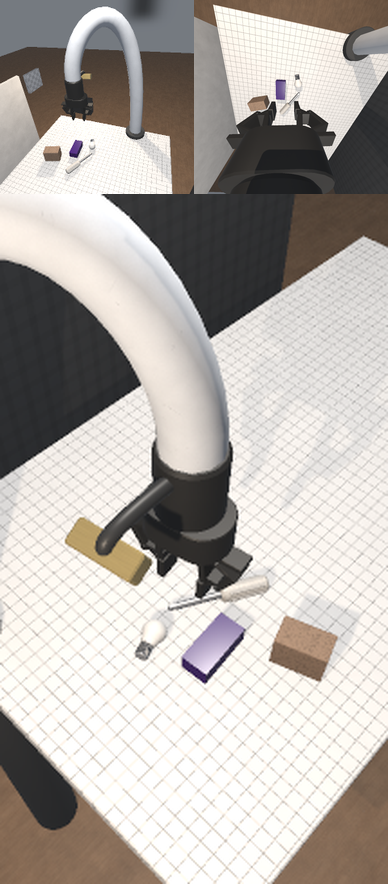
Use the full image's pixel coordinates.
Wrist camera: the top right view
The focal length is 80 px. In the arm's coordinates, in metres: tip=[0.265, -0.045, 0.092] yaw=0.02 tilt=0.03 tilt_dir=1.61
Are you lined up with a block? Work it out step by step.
Block: pixel (280, 89)
Going straight down, the gripper lands at: (287, 83)
Error right in the picture ~ -0.025 m
Error up in the picture ~ -0.014 m
Picture right, in the arm's axes = (cos(yaw), sin(yaw)) = (cos(0.02), sin(0.02)) = (1.000, 0.020)
Picture up, in the arm's axes = (-sin(yaw), cos(yaw)) = (-0.020, 1.000)
Move = error right * picture right + error up * picture up = -0.025 * (1.000, 0.020) + (-0.014) * (-0.020, 1.000) = (-0.025, -0.015) m
Target = tip + move = (0.265, -0.045) + (-0.025, -0.015) = (0.240, -0.060) m
Length of the move = sqrt((-0.025)**2 + (-0.015)**2) = 0.029 m
Lined up (within 0.02 m)? 0.029 >= 0.02, so no
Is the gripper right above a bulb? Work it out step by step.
Bulb: pixel (297, 81)
Going straight down, the gripper lands at: (287, 83)
Error right in the picture ~ 0.038 m
Error up in the picture ~ 0.012 m
Picture right, in the arm's axes = (cos(yaw), sin(yaw)) = (cos(0.02), sin(0.02)) = (1.000, 0.020)
Picture up, in the arm's axes = (-sin(yaw), cos(yaw)) = (-0.020, 1.000)
Move = error right * picture right + error up * picture up = 0.038 * (1.000, 0.020) + 0.012 * (-0.020, 1.000) = (0.038, 0.013) m
Target = tip + move = (0.265, -0.045) + (0.038, 0.013) = (0.303, -0.032) m
Length of the move = sqrt(0.038**2 + 0.013**2) = 0.040 m
Lined up (within 0.02 m)? 0.040 >= 0.02, so no
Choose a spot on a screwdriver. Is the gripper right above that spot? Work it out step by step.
Screwdriver: pixel (288, 105)
Going straight down, the gripper lands at: (287, 83)
Error right in the picture ~ 0.000 m
Error up in the picture ~ -0.088 m
Picture right, in the arm's axes = (cos(yaw), sin(yaw)) = (cos(0.02), sin(0.02)) = (1.000, 0.020)
Picture up, in the arm's axes = (-sin(yaw), cos(yaw)) = (-0.020, 1.000)
Move = error right * picture right + error up * picture up = 0.000 * (1.000, 0.020) + (-0.088) * (-0.020, 1.000) = (0.002, -0.088) m
Target = tip + move = (0.265, -0.045) + (0.002, -0.088) = (0.267, -0.133) m
Length of the move = sqrt(0.002**2 + (-0.088)**2) = 0.088 m
Lined up (within 0.02 m)? 0.088 >= 0.02, so no
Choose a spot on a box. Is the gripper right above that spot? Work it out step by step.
Box: pixel (259, 103)
Going straight down, the gripper lands at: (287, 83)
Error right in the picture ~ -0.104 m
Error up in the picture ~ -0.057 m
Picture right, in the arm's axes = (cos(yaw), sin(yaw)) = (cos(0.02), sin(0.02)) = (1.000, 0.020)
Picture up, in the arm's axes = (-sin(yaw), cos(yaw)) = (-0.020, 1.000)
Move = error right * picture right + error up * picture up = -0.104 * (1.000, 0.020) + (-0.057) * (-0.020, 1.000) = (-0.103, -0.059) m
Target = tip + move = (0.265, -0.045) + (-0.103, -0.059) = (0.162, -0.104) m
Length of the move = sqrt((-0.103)**2 + (-0.059)**2) = 0.119 m
Lined up (within 0.02 m)? 0.119 >= 0.02, so no
